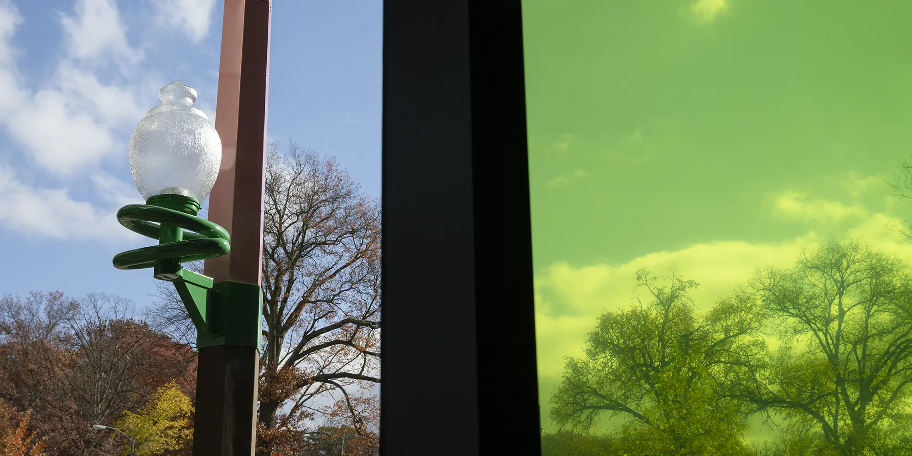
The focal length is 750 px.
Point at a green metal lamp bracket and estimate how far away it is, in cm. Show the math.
Position in the image: (192, 287)
Opposite edges: (143, 205), (256, 347)
Apparent size = √((256 - 143)² + (347 - 205)²) = 181 px
Real size ≈ 67.1 cm
Distance from the camera = focal length × real size / apparent size = 750 × 67.1 / 181 = 278.0 cm
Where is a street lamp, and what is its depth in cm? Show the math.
Position in the image: (175, 199)
Opposite edges: (169, 84), (204, 344)
Apparent size = √((204 - 169)² + (344 - 84)²) = 262 px
Real size ≈ 98.0 cm
Distance from the camera = focal length × real size / apparent size = 750 × 98.0 / 262 = 280.5 cm
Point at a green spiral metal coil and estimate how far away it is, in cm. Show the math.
Position in the image: (169, 235)
Opposite edges: (117, 220), (229, 236)
Apparent size = √((229 - 117)² + (236 - 220)²) = 113 px
Real size ≈ 40.1 cm
Distance from the camera = focal length × real size / apparent size = 750 × 40.1 / 113 = 266.2 cm
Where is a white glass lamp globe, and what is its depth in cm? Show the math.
Position in the image: (175, 147)
Opposite edges: (174, 193), (177, 80)
Apparent size = √((177 - 174)² + (193 - 80)²) = 113 px
Real size ≈ 42.7 cm
Distance from the camera = focal length × real size / apparent size = 750 × 42.7 / 113 = 283.4 cm
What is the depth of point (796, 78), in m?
3.04
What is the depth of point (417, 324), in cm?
115.4
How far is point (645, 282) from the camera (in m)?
3.19
